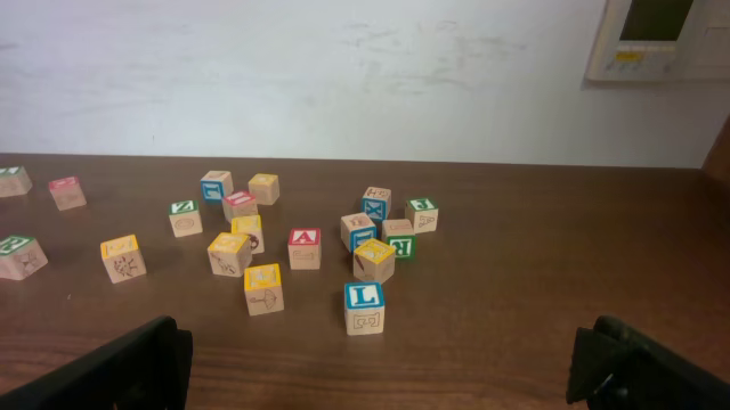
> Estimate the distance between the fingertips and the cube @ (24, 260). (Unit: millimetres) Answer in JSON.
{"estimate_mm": 426}
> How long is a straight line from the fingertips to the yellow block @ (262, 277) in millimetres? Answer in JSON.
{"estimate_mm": 245}
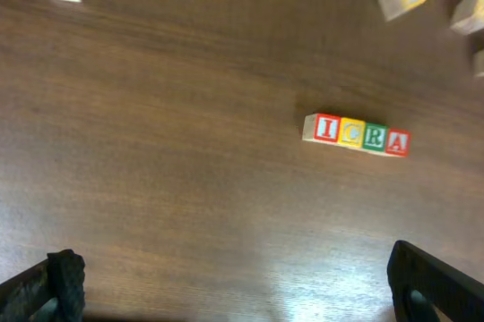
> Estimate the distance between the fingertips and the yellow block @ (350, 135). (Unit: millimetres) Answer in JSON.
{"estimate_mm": 282}
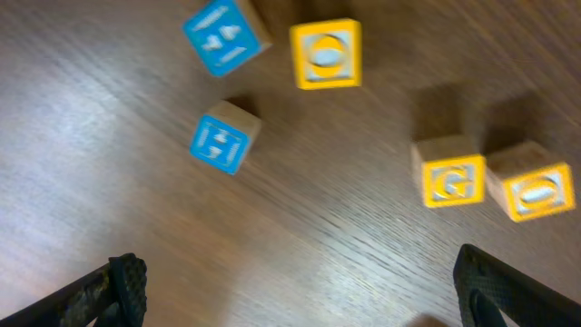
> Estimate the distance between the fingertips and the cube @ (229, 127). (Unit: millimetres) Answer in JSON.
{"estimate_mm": 97}
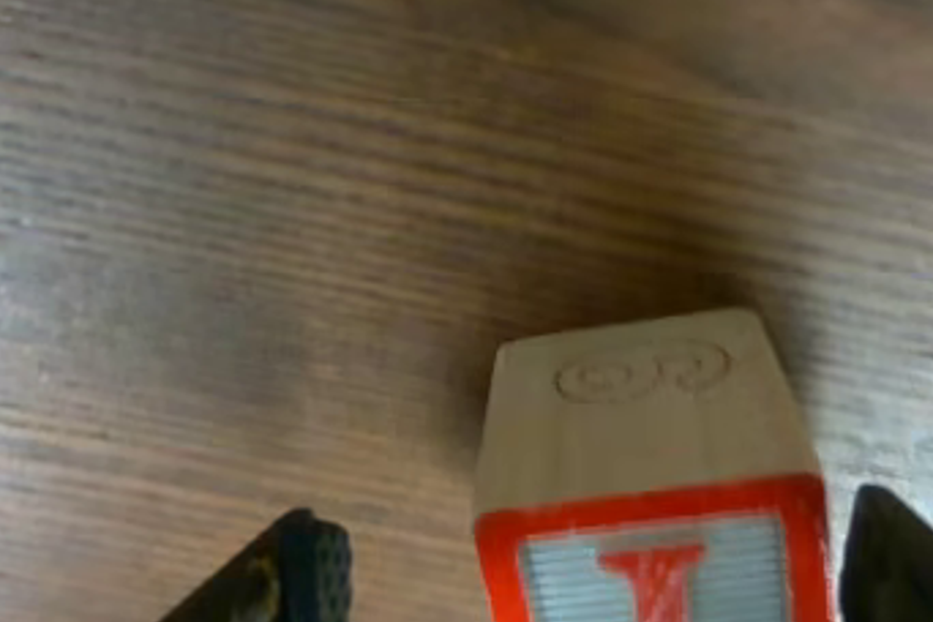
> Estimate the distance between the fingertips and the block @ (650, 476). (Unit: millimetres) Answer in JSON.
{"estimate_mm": 25}
